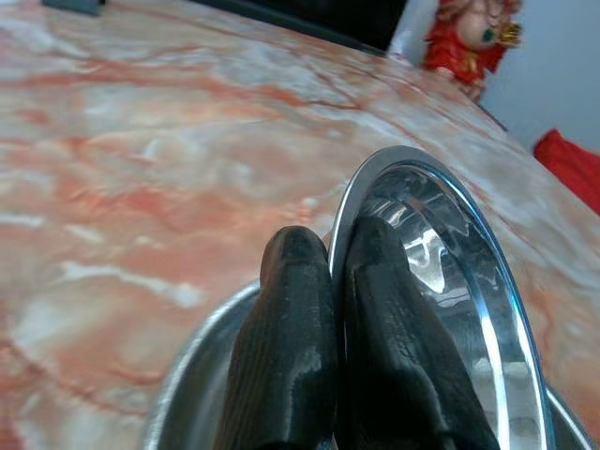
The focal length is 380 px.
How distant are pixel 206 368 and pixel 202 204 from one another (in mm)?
144

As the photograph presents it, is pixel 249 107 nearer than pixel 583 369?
No

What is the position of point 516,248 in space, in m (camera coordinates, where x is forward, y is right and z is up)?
(0.357, 0.201, -0.022)

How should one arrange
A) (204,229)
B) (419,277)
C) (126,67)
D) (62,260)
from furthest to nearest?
1. (126,67)
2. (204,229)
3. (62,260)
4. (419,277)

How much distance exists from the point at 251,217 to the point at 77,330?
0.435ft

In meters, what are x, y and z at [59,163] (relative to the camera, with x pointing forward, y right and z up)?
(0.264, -0.169, 0.043)

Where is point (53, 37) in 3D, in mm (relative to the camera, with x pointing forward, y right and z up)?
(416, -272, 206)

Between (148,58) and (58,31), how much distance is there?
104 mm

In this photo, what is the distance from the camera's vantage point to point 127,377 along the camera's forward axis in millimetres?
169

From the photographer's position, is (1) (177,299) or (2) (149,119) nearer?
(1) (177,299)

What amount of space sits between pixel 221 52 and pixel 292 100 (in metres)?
0.149

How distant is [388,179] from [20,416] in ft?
0.548

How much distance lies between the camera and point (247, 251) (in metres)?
0.250

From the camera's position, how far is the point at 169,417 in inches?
5.25

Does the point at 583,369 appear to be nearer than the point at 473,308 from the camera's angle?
No

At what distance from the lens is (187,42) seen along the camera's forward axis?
1.716 feet

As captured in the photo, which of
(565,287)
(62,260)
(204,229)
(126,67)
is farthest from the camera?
(126,67)

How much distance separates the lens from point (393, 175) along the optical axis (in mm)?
138

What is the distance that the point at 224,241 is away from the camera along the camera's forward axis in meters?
0.251

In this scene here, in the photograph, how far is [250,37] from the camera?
2.063 ft

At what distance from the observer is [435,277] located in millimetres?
180

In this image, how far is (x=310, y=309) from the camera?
64mm
